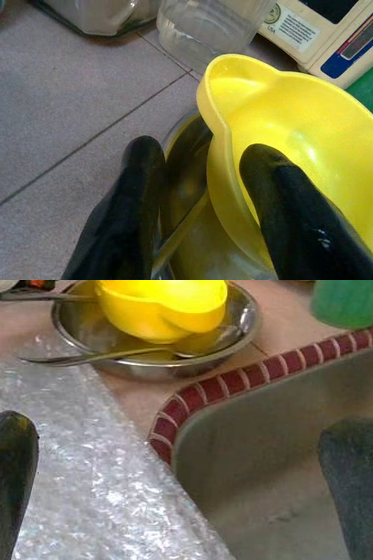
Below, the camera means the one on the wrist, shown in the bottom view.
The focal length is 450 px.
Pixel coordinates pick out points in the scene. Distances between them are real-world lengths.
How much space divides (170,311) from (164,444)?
0.094 m

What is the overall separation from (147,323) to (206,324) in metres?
0.044

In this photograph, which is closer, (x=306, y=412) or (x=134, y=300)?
(x=134, y=300)

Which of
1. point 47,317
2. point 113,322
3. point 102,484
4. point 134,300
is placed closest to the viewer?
point 102,484

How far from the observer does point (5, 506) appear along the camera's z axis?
77 millimetres

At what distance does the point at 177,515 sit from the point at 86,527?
44 millimetres

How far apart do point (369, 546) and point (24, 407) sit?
0.764 ft

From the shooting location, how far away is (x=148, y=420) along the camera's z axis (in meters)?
0.294

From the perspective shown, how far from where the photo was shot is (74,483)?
0.751 feet

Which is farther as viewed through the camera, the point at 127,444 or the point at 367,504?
the point at 127,444

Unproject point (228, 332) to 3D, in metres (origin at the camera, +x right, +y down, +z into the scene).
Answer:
(0.033, -0.070, 0.358)

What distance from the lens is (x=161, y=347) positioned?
0.336 m

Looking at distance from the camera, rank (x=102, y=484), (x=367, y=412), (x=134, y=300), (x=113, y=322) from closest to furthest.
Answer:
1. (x=102, y=484)
2. (x=134, y=300)
3. (x=113, y=322)
4. (x=367, y=412)

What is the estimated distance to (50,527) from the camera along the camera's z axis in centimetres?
20.7

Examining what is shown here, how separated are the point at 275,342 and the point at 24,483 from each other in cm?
31.9

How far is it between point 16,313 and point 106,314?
0.327 feet

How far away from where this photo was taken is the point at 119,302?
0.319 metres

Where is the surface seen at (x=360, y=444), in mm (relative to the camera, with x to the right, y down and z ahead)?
(33, 5, 89)

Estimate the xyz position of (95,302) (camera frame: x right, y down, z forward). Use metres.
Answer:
(-0.076, -0.097, 0.359)

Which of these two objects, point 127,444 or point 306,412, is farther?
point 306,412

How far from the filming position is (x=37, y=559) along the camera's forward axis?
194 millimetres

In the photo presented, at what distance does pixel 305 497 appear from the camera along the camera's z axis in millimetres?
452

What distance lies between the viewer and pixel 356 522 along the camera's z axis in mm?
89
